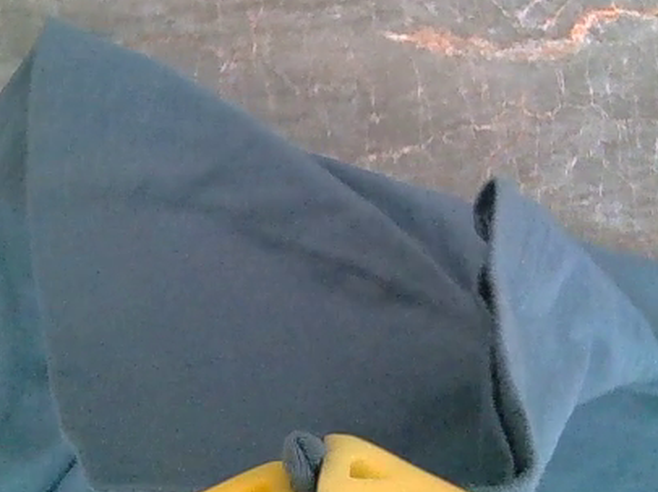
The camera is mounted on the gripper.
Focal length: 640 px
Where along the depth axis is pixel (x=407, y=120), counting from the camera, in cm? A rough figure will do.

Around 27 cm.

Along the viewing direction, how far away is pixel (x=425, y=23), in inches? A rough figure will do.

It's roughly 11 in from the lens.

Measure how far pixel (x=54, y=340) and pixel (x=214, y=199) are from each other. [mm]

Best guess: 77 mm.

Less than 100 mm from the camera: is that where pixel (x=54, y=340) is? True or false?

False

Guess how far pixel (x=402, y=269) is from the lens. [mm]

259 mm or so.

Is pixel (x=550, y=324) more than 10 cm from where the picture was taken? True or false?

True

